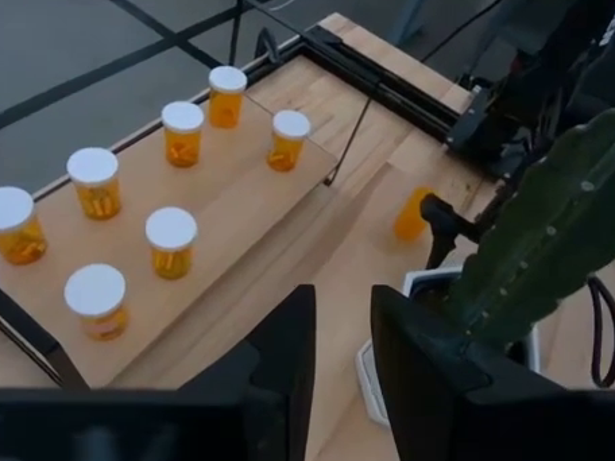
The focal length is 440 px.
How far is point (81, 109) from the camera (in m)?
1.737
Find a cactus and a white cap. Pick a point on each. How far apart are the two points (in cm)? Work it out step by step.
Cactus: at (583, 200), depth: about 23.1 cm
White cap: at (169, 228), depth: about 39.4 cm
Offset across the image: about 27.3 cm
Depth offset = 39.4 - 23.1 = 16.3 cm
Total distance = sqrt(offset across the image^2 + depth offset^2) = sqrt(27.3^2 + 16.3^2) = 31.8 cm
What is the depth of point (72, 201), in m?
0.460
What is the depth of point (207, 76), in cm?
203.6
